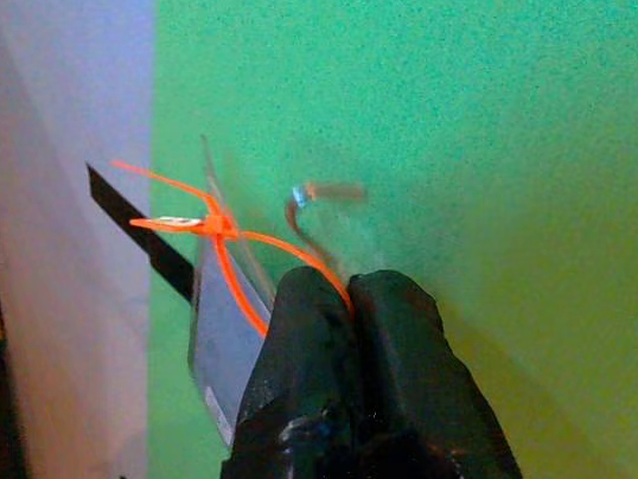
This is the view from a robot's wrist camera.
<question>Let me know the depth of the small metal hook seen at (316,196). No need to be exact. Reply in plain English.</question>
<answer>The distance from the camera to the small metal hook seen at (316,196) comes out to 11 centimeters.</answer>
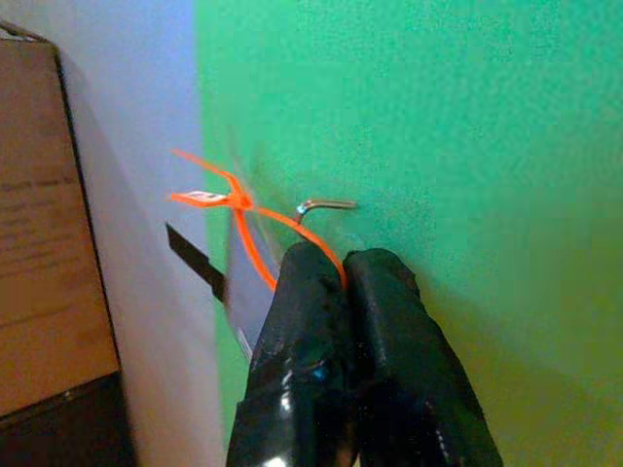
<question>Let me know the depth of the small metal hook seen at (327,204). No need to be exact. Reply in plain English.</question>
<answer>The distance from the camera to the small metal hook seen at (327,204) comes out to 11 centimeters.</answer>
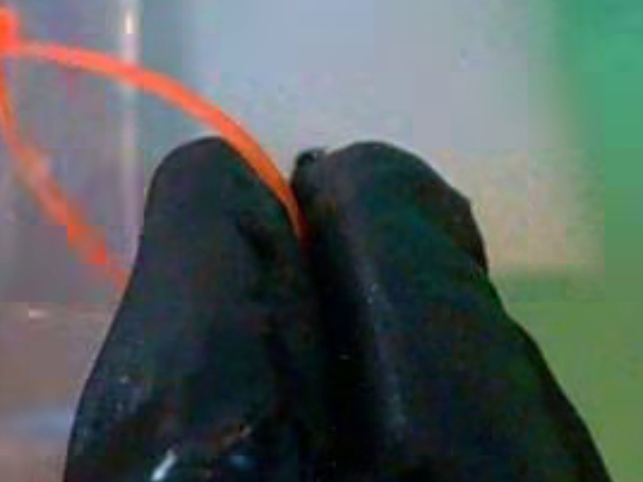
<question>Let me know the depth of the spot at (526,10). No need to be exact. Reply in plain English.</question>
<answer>The distance from the camera to the spot at (526,10) comes out to 21 centimeters.</answer>
